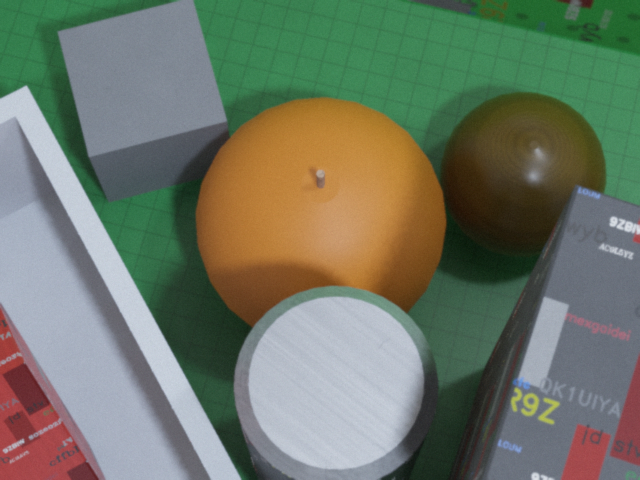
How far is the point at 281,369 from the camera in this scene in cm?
37.6

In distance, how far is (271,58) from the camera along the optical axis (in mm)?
547

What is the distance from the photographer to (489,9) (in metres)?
1.135

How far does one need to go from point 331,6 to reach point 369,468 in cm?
23.5

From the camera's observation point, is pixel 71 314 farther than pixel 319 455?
Yes

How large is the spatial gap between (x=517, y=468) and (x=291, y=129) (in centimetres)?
18.2

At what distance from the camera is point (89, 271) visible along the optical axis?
0.520 meters

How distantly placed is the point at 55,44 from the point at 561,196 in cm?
20.1

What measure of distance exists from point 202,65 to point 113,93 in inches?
1.24

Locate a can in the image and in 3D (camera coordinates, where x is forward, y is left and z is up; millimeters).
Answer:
(335, 388), at (374, -4, -38)

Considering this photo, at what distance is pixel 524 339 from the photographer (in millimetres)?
325

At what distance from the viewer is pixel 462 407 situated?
1.667 ft

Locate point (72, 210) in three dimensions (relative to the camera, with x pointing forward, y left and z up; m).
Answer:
(0.451, 0.076, 0.009)

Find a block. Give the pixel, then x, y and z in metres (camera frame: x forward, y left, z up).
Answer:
(146,98), at (0.491, 0.058, 0.048)

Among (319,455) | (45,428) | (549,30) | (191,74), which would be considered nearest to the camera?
(319,455)

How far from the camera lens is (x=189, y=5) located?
502 millimetres

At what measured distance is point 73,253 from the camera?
1.712 ft

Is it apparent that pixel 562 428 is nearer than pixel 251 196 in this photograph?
Yes

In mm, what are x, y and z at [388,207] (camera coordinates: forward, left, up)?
(454, -21, 10)
